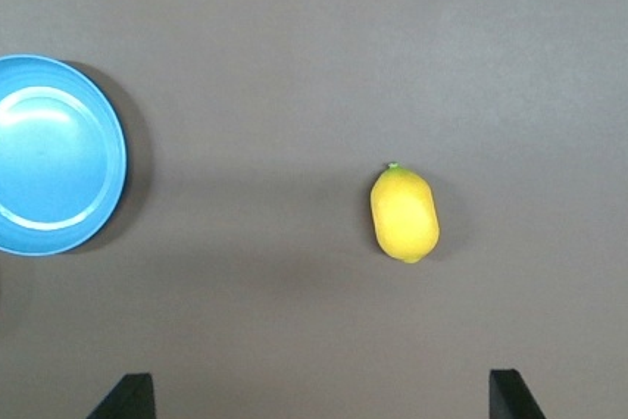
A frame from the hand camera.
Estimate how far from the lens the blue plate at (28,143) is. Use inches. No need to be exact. I'd say 22 inches.
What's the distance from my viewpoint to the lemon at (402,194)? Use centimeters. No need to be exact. Around 50 centimeters.
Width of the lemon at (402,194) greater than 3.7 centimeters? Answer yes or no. Yes.
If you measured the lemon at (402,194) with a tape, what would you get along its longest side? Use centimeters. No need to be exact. Best guess, 9 centimeters.
